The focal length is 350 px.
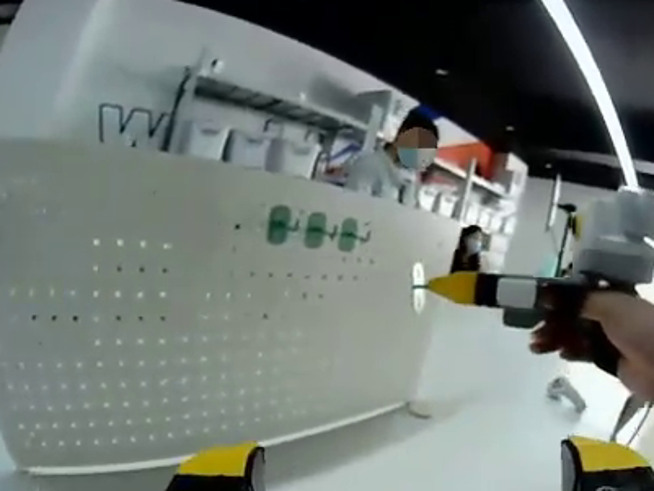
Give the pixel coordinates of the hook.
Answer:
(419, 286)

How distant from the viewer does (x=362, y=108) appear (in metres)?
3.082

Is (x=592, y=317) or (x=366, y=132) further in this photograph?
(x=366, y=132)

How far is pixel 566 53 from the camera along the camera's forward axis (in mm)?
2069

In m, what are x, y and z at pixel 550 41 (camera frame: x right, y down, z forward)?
(1.655, -1.752, 2.028)

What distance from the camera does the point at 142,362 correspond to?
13.16 inches

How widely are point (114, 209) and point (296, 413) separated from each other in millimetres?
367

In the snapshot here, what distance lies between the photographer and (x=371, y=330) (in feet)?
1.724

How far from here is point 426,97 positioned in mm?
3624

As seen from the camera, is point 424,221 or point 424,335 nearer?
point 424,221

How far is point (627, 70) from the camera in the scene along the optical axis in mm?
1843

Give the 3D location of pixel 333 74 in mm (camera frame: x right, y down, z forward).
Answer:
(-16, -1661, 3096)

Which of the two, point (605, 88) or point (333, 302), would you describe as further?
point (605, 88)

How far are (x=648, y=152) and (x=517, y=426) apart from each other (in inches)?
183.32

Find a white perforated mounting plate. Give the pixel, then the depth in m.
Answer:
[190,312], 0.360 m

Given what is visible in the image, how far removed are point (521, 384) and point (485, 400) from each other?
189 millimetres

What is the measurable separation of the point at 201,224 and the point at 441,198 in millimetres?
3596

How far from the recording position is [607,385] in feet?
2.490

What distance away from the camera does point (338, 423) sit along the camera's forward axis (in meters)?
0.523
